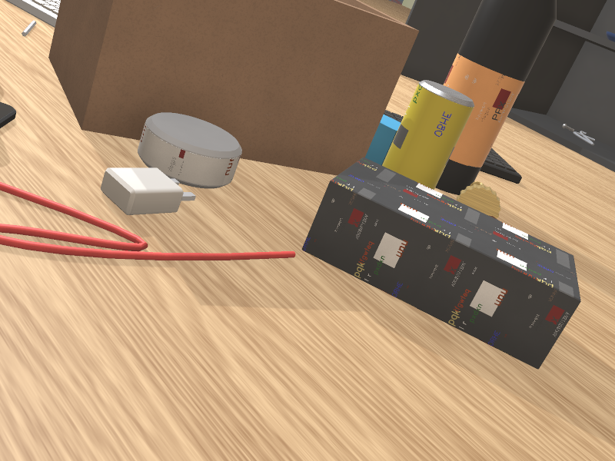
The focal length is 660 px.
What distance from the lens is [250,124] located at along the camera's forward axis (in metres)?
0.64

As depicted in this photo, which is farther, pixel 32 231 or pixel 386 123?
pixel 386 123

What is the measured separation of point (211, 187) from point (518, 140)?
102.7cm

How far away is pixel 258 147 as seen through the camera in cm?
65.9

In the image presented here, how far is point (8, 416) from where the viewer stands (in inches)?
10.62

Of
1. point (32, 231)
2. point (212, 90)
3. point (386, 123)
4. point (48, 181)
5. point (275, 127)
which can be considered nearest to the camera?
point (32, 231)

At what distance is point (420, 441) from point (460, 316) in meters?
0.15

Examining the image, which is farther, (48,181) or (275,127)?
(275,127)

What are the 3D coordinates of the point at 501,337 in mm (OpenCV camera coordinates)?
(142, 78, 484)

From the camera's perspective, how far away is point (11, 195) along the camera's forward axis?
1.407ft

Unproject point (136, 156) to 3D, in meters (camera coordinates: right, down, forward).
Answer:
(-0.146, -0.063, 0.564)

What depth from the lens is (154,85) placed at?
58.0 cm

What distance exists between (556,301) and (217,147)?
290 millimetres

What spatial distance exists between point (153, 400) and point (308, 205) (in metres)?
0.33

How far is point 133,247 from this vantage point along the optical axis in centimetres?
41.9

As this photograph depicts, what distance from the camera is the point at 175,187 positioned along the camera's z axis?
0.48 metres

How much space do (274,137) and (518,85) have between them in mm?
319

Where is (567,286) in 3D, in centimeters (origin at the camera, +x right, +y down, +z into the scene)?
(18.6, 4.0, 47.4)

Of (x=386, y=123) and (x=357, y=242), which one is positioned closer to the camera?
(x=357, y=242)

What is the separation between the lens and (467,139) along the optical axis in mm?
800

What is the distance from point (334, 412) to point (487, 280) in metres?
0.18

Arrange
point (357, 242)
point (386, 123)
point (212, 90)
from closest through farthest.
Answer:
point (357, 242) < point (212, 90) < point (386, 123)

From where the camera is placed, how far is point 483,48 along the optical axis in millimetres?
768
